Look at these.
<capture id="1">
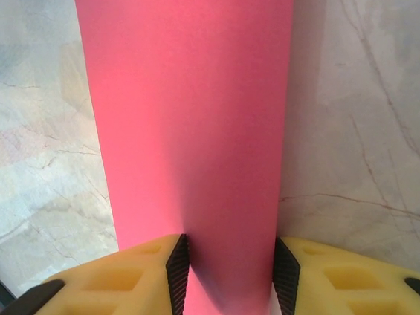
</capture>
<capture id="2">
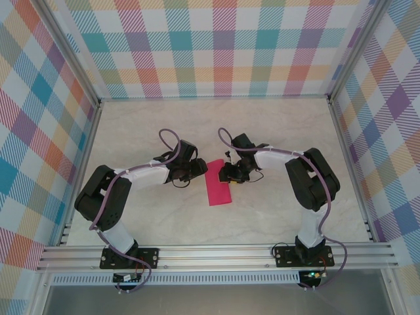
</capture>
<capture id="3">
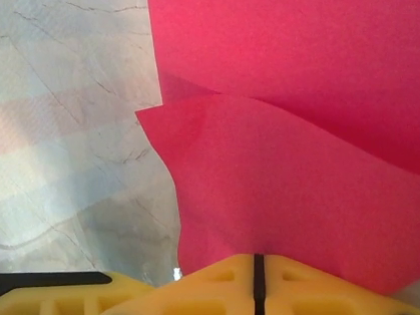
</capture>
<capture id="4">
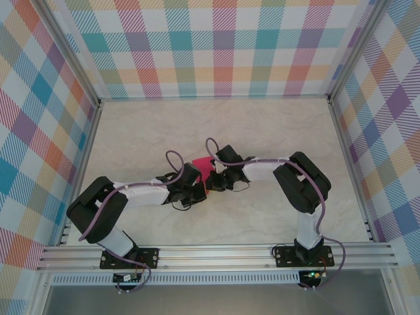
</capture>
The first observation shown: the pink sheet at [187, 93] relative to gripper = 13 mm left / 48 mm up / 11 mm forward
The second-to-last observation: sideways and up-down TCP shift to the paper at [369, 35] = 17 mm right / 58 mm up
